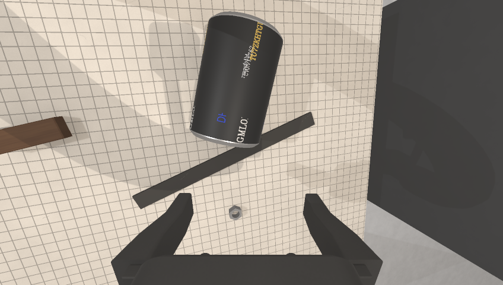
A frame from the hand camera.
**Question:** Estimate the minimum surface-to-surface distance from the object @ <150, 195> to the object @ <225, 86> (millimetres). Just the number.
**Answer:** 15

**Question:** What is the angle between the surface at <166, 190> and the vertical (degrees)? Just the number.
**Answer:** 90

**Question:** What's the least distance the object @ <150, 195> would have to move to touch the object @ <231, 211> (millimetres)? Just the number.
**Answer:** 57

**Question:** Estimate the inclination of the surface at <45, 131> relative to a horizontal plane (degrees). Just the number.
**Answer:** 0

